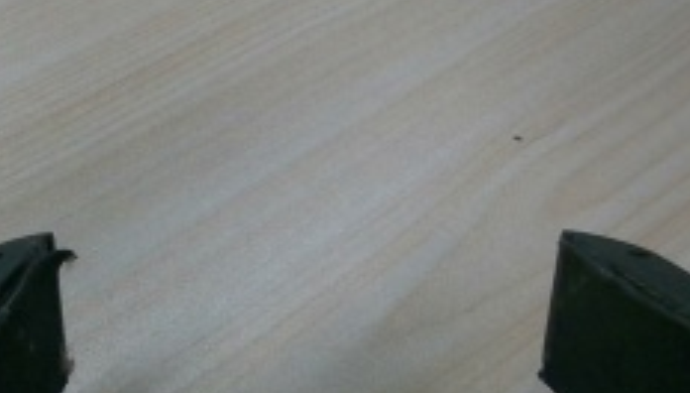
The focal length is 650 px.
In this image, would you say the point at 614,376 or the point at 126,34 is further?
the point at 126,34

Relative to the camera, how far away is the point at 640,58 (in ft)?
0.61

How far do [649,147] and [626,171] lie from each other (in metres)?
0.01

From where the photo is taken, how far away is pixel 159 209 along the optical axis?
0.448 ft

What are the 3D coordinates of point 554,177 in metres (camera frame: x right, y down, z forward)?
(0.049, -0.004, 0.162)

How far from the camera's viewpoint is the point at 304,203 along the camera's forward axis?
0.474 ft

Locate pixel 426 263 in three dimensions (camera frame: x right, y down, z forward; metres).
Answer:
(0.017, 0.015, 0.143)

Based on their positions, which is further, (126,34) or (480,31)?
(480,31)

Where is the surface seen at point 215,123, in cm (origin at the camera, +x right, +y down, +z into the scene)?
(-3.1, -1.7, 15.1)

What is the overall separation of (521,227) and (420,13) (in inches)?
2.62

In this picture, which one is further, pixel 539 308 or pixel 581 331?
pixel 539 308

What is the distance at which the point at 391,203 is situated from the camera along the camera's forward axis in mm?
149

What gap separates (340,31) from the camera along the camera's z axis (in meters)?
0.17

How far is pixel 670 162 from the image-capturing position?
0.17 metres

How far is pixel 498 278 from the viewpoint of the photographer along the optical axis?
0.474ft

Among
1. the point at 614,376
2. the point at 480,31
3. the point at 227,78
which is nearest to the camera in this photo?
the point at 614,376

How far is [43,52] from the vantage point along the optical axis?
0.496 feet

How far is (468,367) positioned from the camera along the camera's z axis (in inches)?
5.24

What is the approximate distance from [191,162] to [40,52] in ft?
0.16

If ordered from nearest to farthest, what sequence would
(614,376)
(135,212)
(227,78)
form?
(614,376), (135,212), (227,78)

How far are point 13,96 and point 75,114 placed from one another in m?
0.02

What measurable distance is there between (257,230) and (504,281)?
5.4 cm

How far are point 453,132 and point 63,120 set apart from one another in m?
0.09
